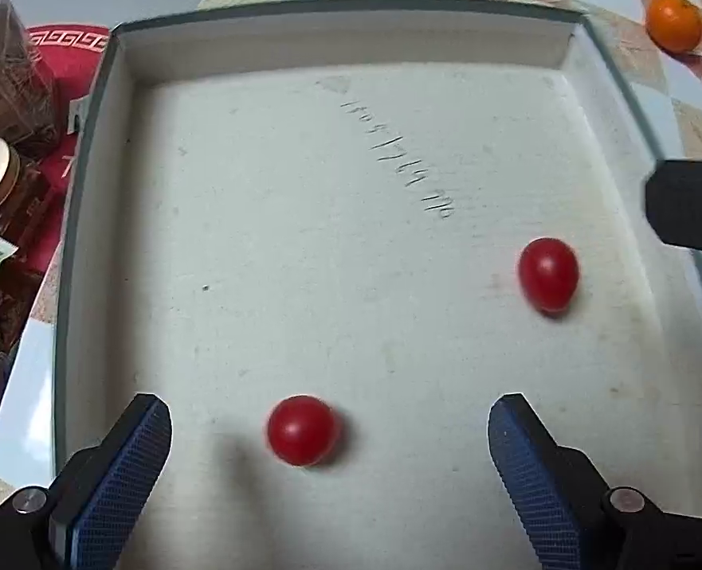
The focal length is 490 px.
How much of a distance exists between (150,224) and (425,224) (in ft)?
0.323

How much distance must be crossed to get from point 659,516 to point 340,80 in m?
0.189

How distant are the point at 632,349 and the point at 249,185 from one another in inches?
6.05

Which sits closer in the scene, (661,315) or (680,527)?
(680,527)

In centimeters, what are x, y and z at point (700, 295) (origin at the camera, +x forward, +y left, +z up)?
(14.3, -12.5, -0.5)

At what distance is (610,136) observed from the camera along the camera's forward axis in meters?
0.185

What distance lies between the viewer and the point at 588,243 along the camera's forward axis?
174 mm

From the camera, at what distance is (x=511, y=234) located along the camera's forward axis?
0.564 ft

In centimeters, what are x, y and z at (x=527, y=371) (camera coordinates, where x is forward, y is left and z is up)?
(15.4, -5.8, -2.9)

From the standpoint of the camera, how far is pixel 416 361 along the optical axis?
0.502 ft

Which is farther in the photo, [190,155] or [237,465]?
[190,155]

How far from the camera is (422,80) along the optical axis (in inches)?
7.75

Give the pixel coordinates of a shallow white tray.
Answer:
(325,201)

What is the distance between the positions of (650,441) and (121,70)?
0.245 metres

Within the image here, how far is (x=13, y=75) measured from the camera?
0.323 meters

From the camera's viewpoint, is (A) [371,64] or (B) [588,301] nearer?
(B) [588,301]

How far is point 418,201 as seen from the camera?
0.174 m

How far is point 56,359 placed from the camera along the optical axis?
115 mm
